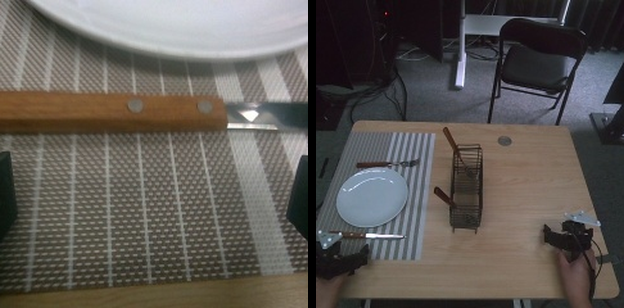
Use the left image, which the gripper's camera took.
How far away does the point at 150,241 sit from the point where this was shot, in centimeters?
about 9.7 centimeters
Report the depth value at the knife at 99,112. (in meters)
about 0.104 meters
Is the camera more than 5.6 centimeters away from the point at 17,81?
yes
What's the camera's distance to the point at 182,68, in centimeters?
about 13.4 centimeters
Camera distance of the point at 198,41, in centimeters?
about 13.6 centimeters
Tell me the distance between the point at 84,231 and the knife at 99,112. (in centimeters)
about 4.4 centimeters
